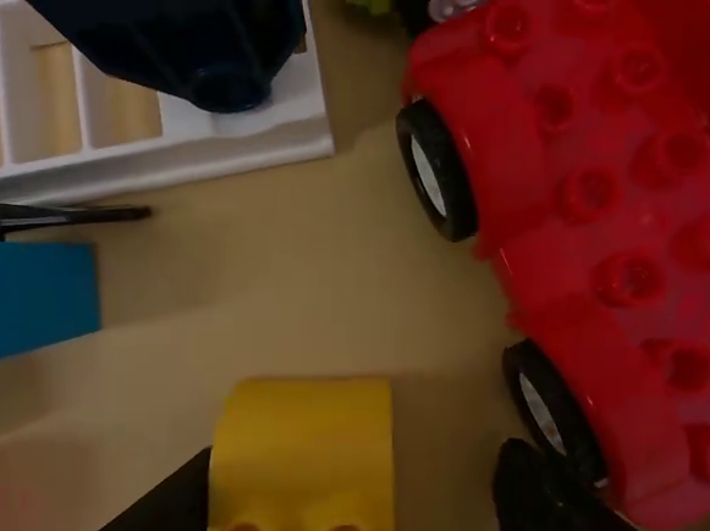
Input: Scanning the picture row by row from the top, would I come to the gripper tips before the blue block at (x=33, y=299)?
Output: No
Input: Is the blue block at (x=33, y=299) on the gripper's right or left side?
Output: Left
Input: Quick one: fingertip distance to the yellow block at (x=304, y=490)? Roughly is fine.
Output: Approx. 2 centimeters
